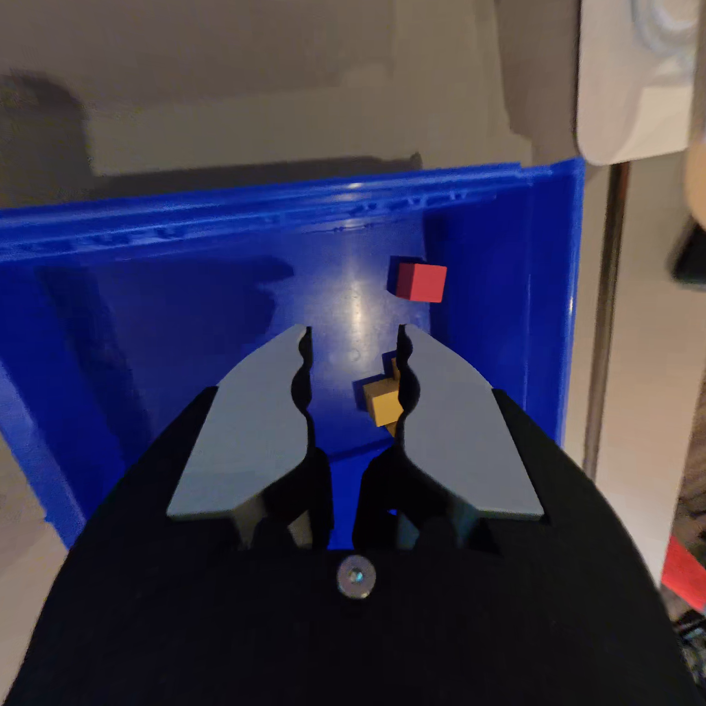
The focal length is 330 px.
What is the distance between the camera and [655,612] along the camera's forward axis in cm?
5.0

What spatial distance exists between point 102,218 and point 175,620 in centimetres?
12.2

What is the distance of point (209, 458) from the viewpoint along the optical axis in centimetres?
7.3

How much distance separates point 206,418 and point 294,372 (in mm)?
27

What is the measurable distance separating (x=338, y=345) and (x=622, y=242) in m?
0.284

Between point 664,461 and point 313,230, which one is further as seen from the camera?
point 664,461

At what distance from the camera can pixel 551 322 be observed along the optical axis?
18.3 centimetres

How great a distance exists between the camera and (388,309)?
0.254 metres

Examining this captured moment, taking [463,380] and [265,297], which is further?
[265,297]

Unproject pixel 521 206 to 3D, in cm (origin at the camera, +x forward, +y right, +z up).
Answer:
(18.0, 9.4, 8.1)

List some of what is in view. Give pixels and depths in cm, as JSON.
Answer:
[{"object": "red cube", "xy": [422, 282], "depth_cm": 22.6}, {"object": "yellow cube", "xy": [382, 404], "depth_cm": 24.5}, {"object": "metal pole", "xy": [604, 319], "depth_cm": 32.2}]

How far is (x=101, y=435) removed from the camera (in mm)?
214

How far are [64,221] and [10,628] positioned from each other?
31.4cm

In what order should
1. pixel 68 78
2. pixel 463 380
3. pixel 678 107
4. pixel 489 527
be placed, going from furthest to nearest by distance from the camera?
1. pixel 678 107
2. pixel 68 78
3. pixel 463 380
4. pixel 489 527

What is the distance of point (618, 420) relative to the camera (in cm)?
37.2

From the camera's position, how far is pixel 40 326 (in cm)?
18.2

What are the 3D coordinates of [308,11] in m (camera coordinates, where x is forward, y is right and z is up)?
(0.188, -0.026, 0.197)

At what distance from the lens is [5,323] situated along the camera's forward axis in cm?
16.0
